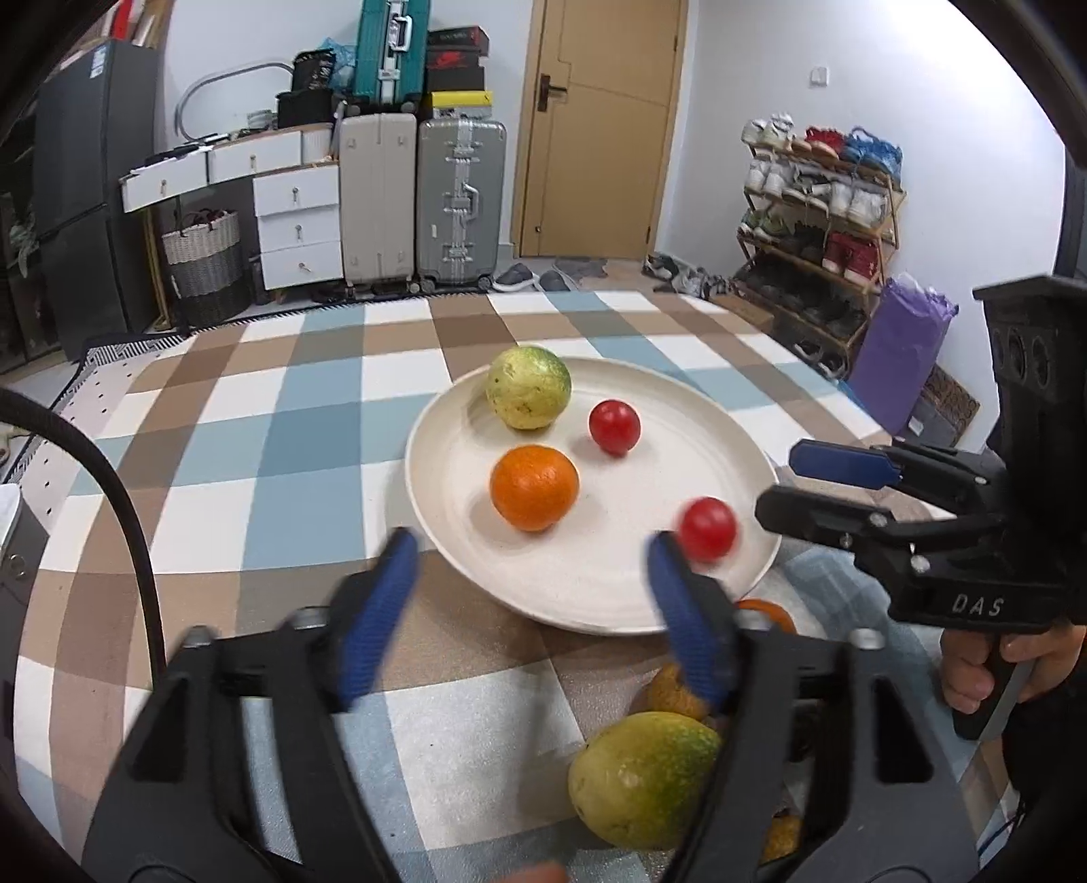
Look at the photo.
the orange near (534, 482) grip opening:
3.8 centimetres
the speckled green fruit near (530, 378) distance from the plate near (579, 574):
10.6 centimetres
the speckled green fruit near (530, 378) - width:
4.8 centimetres
